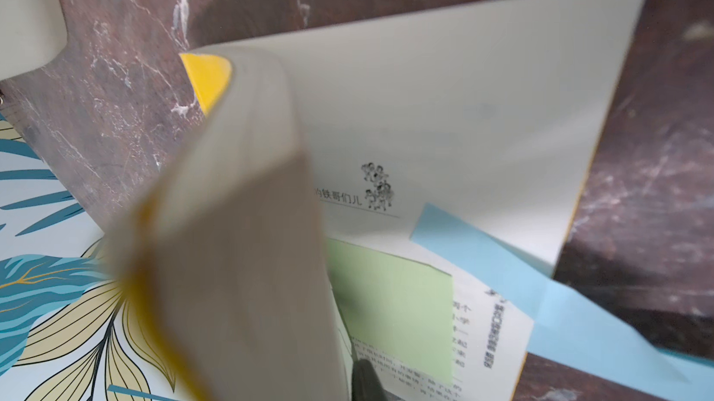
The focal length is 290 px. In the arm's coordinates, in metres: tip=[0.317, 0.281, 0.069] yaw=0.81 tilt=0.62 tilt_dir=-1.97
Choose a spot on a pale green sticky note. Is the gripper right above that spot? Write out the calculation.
Pale green sticky note: at (395, 295)
Going straight down, the gripper lands at: (400, 263)
Offset right in the image: about -0.001 m
Offset up in the image: about -0.023 m
Image right, in the arm's axes = (cos(yaw), sin(yaw)) = (cos(0.81), sin(0.81)) = (0.689, 0.724)
Image up, in the arm's axes = (-sin(yaw), cos(yaw)) = (-0.724, 0.689)
Move = offset right * image right + offset up * image up = -0.001 * (0.689, 0.724) + (-0.023) * (-0.724, 0.689) = (0.016, -0.017) m
Goal = tip + move = (0.317, 0.281) + (0.016, -0.017) = (0.333, 0.264) m
Distance to move = sqrt(0.016^2 + (-0.017)^2) = 0.023 m
Lined up (within 0.02 m)? 0.023 >= 0.02, so no
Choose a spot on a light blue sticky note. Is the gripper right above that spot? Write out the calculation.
Light blue sticky note: at (579, 335)
Going straight down, the gripper lands at: (400, 263)
Offset right in the image: about 0.062 m
Offset up in the image: about 0.008 m (measured parallel to the ground, though from here the point appears below the landing spot)
Image right, in the arm's axes = (cos(yaw), sin(yaw)) = (cos(0.81), sin(0.81)) = (0.689, 0.724)
Image up, in the arm's axes = (-sin(yaw), cos(yaw)) = (-0.724, 0.689)
Move = offset right * image right + offset up * image up = 0.062 * (0.689, 0.724) + 0.008 * (-0.724, 0.689) = (0.037, 0.050) m
Goal = tip + move = (0.317, 0.281) + (0.037, 0.050) = (0.354, 0.331) m
Distance to move = sqrt(0.037^2 + 0.050^2) = 0.062 m
Lined up (within 0.02 m)? 0.062 >= 0.02, so no
